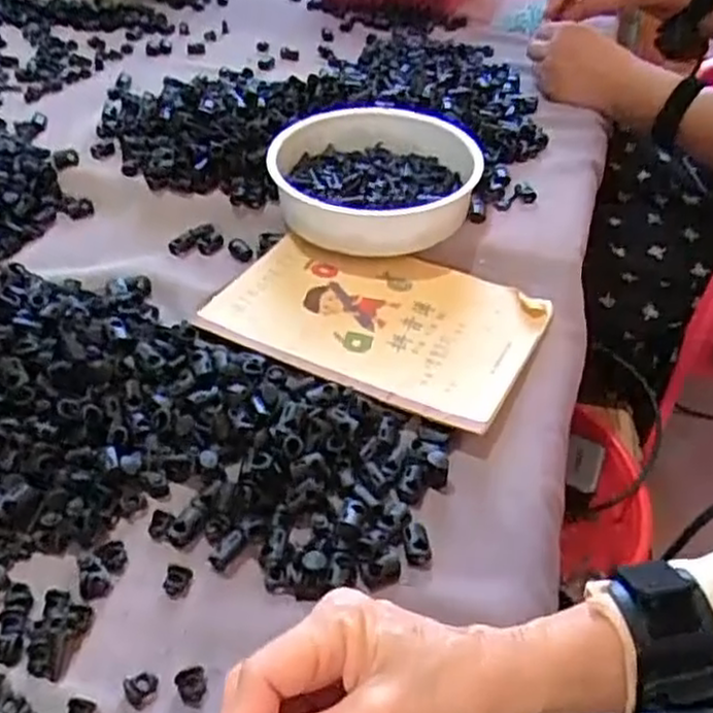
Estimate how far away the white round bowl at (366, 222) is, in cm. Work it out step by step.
Opposite edges: (266, 168), (483, 168)
Physical size ~ 17.5 cm
Size in pixels = 483 - 266 = 217 px
Focal length ~ 760 px
Distance = focal length * physical size / size in pixels = 760 * 17.5 / 217 = 61.3 cm
